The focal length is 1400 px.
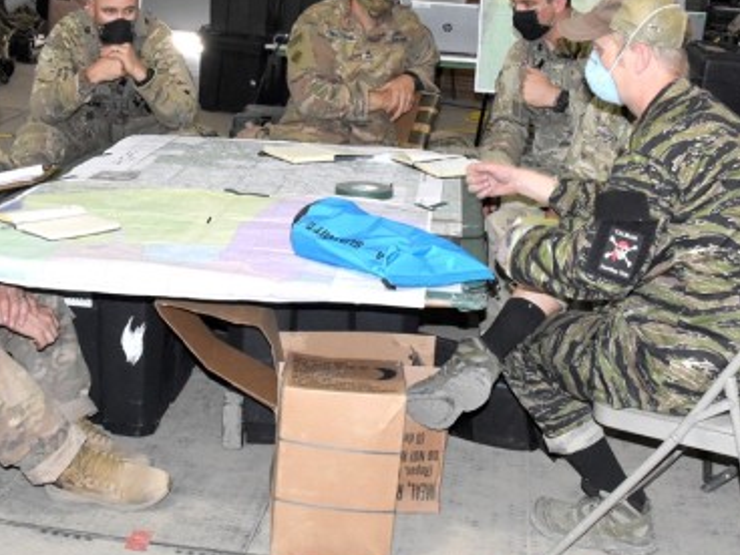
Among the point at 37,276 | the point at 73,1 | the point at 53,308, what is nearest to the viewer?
the point at 37,276

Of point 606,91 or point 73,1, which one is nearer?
point 606,91

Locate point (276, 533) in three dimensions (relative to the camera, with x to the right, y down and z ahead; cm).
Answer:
(-24, 67, 363)

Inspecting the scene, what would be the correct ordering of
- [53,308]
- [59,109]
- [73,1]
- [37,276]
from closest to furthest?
[37,276]
[53,308]
[59,109]
[73,1]

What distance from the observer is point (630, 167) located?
3.43 metres

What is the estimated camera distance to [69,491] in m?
3.87

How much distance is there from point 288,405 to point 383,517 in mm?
400

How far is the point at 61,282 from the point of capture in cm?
340

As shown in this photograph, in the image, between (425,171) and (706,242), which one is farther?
(425,171)

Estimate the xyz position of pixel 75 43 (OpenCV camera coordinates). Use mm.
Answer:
(-1162, -925, 5447)

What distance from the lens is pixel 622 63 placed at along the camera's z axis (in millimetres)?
3573

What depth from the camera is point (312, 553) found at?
11.9 ft

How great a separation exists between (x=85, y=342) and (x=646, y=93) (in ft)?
6.12

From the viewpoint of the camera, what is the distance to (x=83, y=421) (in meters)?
4.21

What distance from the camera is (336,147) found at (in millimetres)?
5105

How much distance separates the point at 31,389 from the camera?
371 centimetres

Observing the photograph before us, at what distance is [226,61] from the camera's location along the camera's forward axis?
34.1ft

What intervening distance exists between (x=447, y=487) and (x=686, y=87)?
1.43 metres

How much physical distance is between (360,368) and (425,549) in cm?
56

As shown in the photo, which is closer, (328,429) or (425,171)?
(328,429)

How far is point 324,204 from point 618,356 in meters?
0.90

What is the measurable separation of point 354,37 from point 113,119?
3.81 ft

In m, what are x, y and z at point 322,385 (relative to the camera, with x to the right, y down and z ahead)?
(-0.12, 0.27, 3.48)
